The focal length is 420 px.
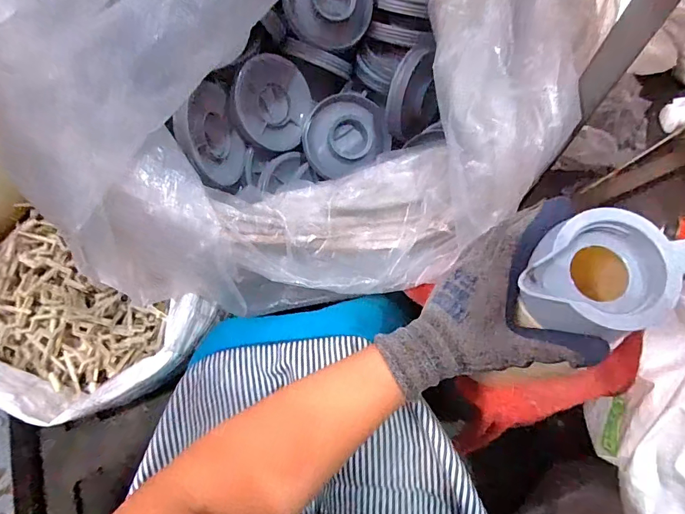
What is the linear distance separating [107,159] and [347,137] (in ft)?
1.196

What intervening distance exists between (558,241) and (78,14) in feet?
1.445

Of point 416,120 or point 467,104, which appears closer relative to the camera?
point 467,104

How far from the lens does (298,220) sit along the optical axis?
50.6 centimetres

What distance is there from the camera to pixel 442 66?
48.1 cm

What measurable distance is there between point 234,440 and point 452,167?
1.148ft

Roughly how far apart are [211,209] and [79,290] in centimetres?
25.7

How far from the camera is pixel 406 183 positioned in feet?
1.754

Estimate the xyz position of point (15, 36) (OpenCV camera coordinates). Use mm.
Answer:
(-297, -199, 373)

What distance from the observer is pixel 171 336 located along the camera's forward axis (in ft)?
1.636

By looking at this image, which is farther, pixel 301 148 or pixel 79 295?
pixel 301 148

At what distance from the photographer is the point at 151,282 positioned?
0.500 m

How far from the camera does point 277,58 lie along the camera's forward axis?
2.083ft

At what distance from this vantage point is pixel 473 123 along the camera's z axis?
0.444m

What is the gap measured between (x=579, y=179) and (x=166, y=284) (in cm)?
91.1

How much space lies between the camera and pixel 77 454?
2.234ft

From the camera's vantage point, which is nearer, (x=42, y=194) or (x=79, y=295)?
(x=42, y=194)

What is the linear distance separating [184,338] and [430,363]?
325 millimetres

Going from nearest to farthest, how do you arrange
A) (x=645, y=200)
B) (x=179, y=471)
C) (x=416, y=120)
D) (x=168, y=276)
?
(x=179, y=471) → (x=168, y=276) → (x=416, y=120) → (x=645, y=200)

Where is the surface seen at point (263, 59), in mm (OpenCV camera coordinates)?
(-118, -293, 623)

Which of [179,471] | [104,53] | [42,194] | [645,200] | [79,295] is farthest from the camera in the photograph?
[645,200]

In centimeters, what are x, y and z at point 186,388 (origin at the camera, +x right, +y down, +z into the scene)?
(-16.8, 14.1, 44.7)

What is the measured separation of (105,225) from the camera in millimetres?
431
